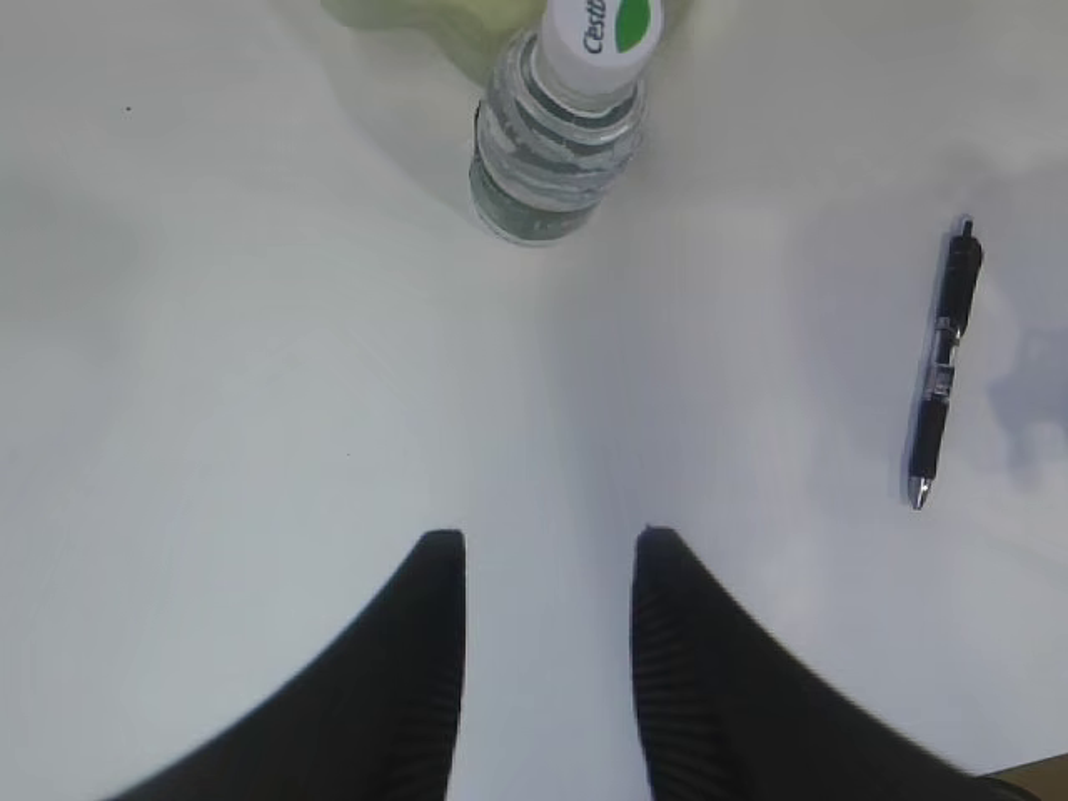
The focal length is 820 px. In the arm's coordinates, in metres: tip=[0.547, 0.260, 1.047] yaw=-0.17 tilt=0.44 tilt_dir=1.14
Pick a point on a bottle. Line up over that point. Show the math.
Bottle: at (561, 109)
Going straight down, the gripper lands at: (471, 476)
Offset right in the picture ≈ 0.019 m
Offset up in the picture ≈ 0.124 m
Picture right, in the arm's axes = (cos(yaw), sin(yaw)) = (cos(-0.17), sin(-0.17)) = (0.986, -0.169)
Picture up, in the arm's axes = (-sin(yaw), cos(yaw)) = (0.169, 0.986)
Move = offset right × picture right + offset up × picture up = 0.019 × (0.986, -0.169) + 0.124 × (0.169, 0.986) = (0.040, 0.119) m
Target = tip + move = (0.547, 0.260) + (0.040, 0.119) = (0.587, 0.379) m
Distance to move = √(0.040² + 0.119²) = 0.126 m
Lined up before the move (within 0.02 m)? 0.126 ≥ 0.02, so no
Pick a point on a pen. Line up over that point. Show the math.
Pen: at (965, 251)
Going straight down, the gripper lands at: (471, 476)
Offset right in the picture ≈ 0.246 m
Offset up in the picture ≈ 0.115 m
Picture right, in the arm's axes = (cos(yaw), sin(yaw)) = (cos(-0.17), sin(-0.17)) = (0.986, -0.169)
Picture up, in the arm's axes = (-sin(yaw), cos(yaw)) = (0.169, 0.986)
Move = offset right × picture right + offset up × picture up = 0.246 × (0.986, -0.169) + 0.115 × (0.169, 0.986) = (0.262, 0.072) m
Target = tip + move = (0.547, 0.260) + (0.262, 0.072) = (0.809, 0.332) m
Distance to move = √(0.262² + 0.072²) = 0.272 m
Lined up before the move (within 0.02 m)? 0.272 ≥ 0.02, so no
